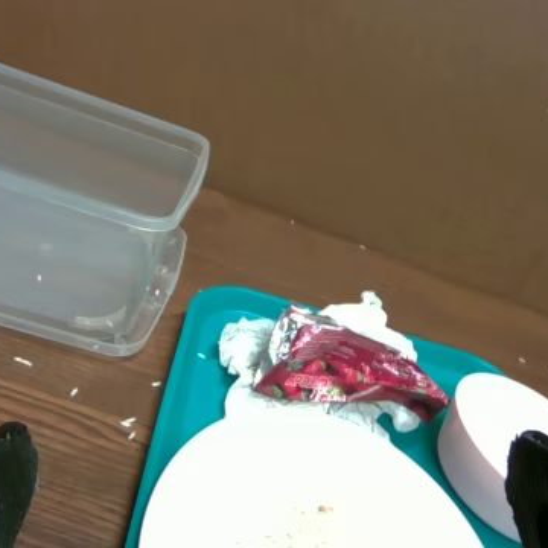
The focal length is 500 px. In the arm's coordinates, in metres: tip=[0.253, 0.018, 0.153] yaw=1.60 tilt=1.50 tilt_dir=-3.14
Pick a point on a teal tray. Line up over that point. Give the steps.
Teal tray: pixel (200, 381)
Going straight down, the gripper lands: below the picture
Offset right in the picture ≈ 0.007 m
Offset up in the picture ≈ 0.185 m
Picture right, in the arm's axes = (cos(yaw), sin(yaw)) = (cos(1.60), sin(1.60)) = (-0.029, 1.000)
Picture up, in the arm's axes = (-sin(yaw), cos(yaw)) = (-1.000, -0.029)
Move = offset right × picture right + offset up × picture up = 0.007 × (-0.029, 1.000) + 0.185 × (-1.000, -0.029) = (-0.185, 0.002) m
New position = tip + move = (0.253, 0.018) + (-0.185, 0.002) = (0.068, 0.020) m
Length of the move = √((-0.185)² + 0.002²) = 0.185 m
Lined up already (within 0.02 m)? 0.185 ≥ 0.02, so no
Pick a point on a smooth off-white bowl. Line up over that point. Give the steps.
Smooth off-white bowl: pixel (497, 410)
Going straight down, the gripper lands: below the picture
Offset right in the picture ≈ 0.202 m
Offset up in the picture ≈ 0.177 m
Picture right, in the arm's axes = (cos(yaw), sin(yaw)) = (cos(1.60), sin(1.60)) = (-0.029, 1.000)
Picture up, in the arm's axes = (-sin(yaw), cos(yaw)) = (-1.000, -0.029)
Move = offset right × picture right + offset up × picture up = 0.202 × (-0.029, 1.000) + 0.177 × (-1.000, -0.029) = (-0.183, 0.197) m
New position = tip + move = (0.253, 0.018) + (-0.183, 0.197) = (0.070, 0.215) m
Length of the move = √((-0.183)² + 0.197²) = 0.269 m
Lined up already (within 0.02 m)? 0.269 ≥ 0.02, so no
